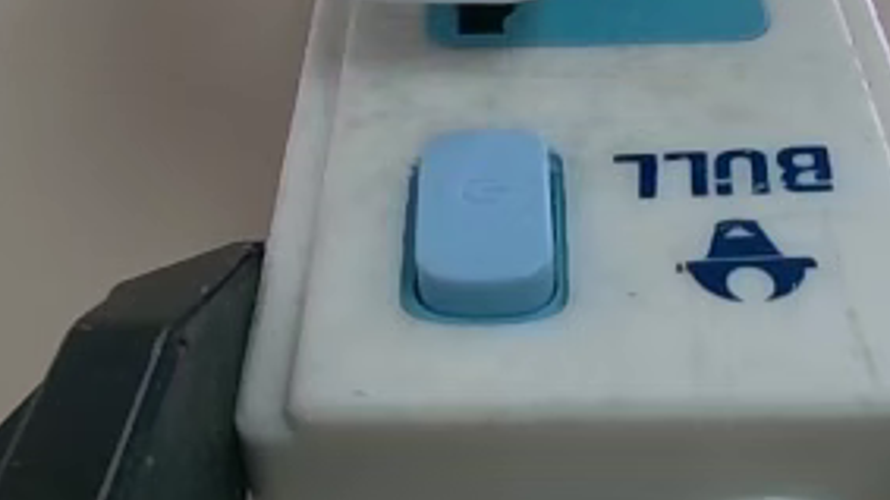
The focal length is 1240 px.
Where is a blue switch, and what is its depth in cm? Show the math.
Pixel: (482, 193)
Endpoints: (413, 224), (558, 224)
Span in the image = 558 - 413 = 145 px
Physical span: about 1.1 cm
Distance from the camera = focal length * physical span / span in the image = 1240 * 1.1 / 145 = 9.4 cm
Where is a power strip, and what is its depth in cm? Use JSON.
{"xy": [624, 319], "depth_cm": 9.5}
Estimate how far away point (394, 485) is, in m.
0.09
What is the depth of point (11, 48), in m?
0.17
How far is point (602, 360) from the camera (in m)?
0.09
